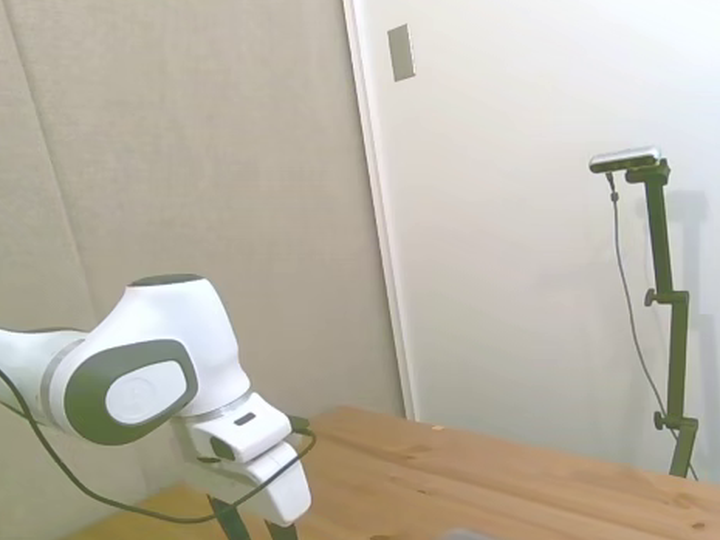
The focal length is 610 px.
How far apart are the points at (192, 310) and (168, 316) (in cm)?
2.3
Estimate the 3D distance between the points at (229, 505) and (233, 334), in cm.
22.0
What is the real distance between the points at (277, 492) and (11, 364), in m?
0.267
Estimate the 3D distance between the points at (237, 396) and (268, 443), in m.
0.065
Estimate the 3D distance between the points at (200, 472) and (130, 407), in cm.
18.7
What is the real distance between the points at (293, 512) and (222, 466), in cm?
10.2
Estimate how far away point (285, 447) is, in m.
0.606
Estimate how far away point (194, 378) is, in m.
0.560
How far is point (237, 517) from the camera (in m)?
0.716
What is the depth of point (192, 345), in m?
0.572
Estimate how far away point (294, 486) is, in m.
0.603
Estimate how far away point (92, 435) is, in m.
0.510
